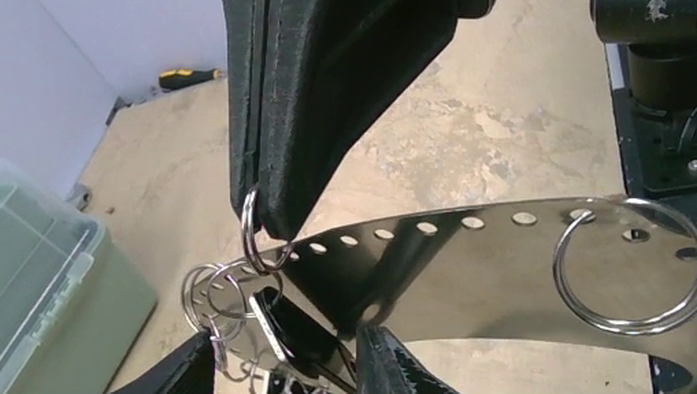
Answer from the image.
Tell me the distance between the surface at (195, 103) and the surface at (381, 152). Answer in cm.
Best guess: 36.6 cm.
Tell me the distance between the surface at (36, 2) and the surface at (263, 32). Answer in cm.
Best guess: 92.1 cm.
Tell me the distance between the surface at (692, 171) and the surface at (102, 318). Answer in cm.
Best guess: 49.7 cm.
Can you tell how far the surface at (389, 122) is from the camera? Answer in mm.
Its depth is about 635 mm.
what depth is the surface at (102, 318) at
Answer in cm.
Around 52.2 cm.
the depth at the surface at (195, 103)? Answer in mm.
852 mm.
